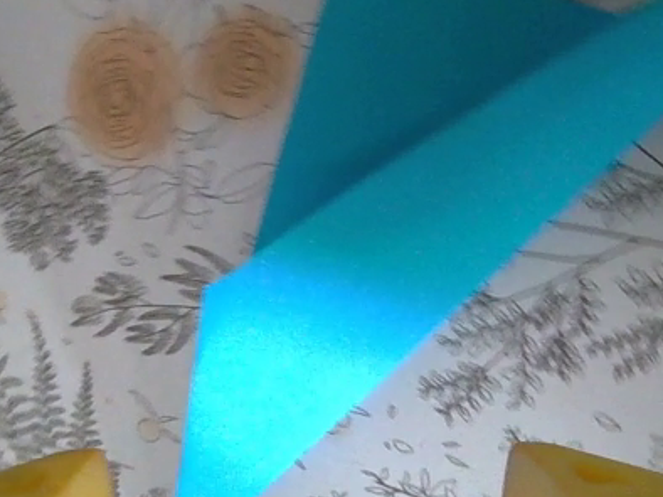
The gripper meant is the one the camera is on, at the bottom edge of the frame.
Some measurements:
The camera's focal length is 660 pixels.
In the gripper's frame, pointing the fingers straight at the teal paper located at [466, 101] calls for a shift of 37 mm to the right and 35 mm up.
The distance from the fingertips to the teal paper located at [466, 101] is 93 mm.
